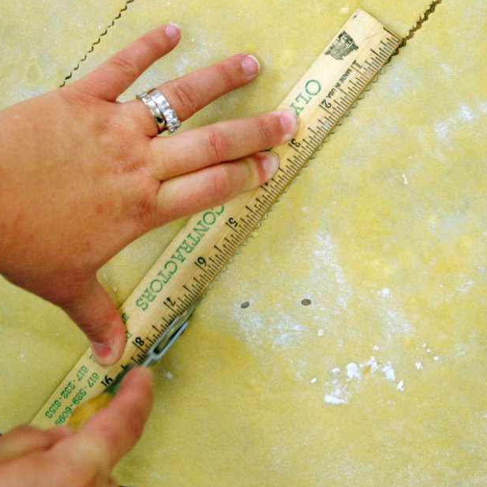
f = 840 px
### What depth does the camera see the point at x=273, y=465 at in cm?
From the viewpoint of this photo, the point at x=273, y=465 is 41.6 centimeters away.

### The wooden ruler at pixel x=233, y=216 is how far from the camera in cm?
In this image, the depth of the wooden ruler at pixel x=233, y=216 is roughly 42.0 centimeters.

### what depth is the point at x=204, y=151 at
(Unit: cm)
From the viewpoint of this photo, the point at x=204, y=151 is 38.6 centimeters away.

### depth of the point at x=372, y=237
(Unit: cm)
The estimated depth of the point at x=372, y=237 from the camera is 41.6 centimeters.

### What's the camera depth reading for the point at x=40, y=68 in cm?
The camera is separated from the point at x=40, y=68 by 44.4 centimeters.

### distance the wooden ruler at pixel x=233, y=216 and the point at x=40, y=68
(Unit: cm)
Measured point to point, the wooden ruler at pixel x=233, y=216 and the point at x=40, y=68 are 13.1 centimeters apart.

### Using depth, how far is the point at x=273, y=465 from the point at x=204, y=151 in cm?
Taking depth into account, the point at x=273, y=465 and the point at x=204, y=151 are 16.1 centimeters apart.

